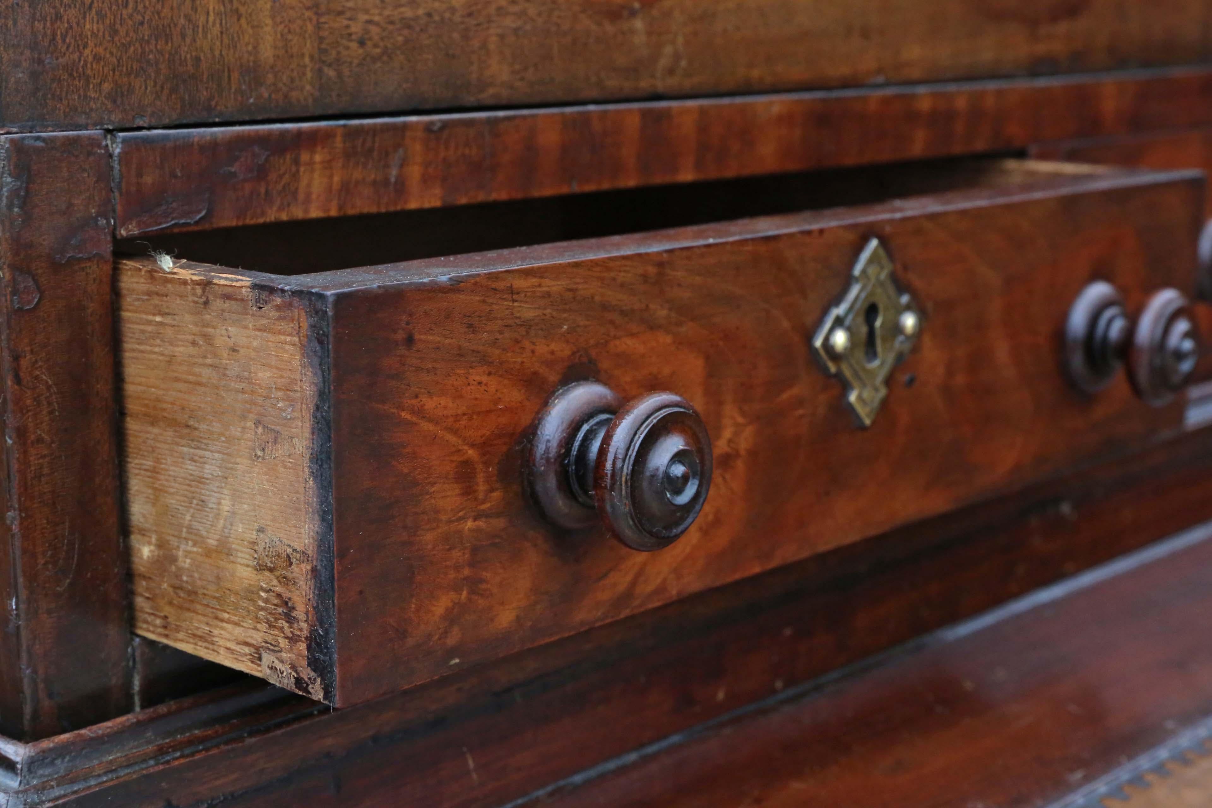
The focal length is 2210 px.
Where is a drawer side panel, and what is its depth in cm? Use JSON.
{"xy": [219, 468], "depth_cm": 52.1}
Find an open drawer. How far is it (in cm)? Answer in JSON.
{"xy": [460, 365], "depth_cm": 51.8}
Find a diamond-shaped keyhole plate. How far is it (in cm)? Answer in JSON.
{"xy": [868, 333], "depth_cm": 62.8}
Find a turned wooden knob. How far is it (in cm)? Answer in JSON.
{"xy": [621, 464], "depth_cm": 52.9}
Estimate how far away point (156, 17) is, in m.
0.54
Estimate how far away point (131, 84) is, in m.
0.54
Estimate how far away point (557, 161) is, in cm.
62.9
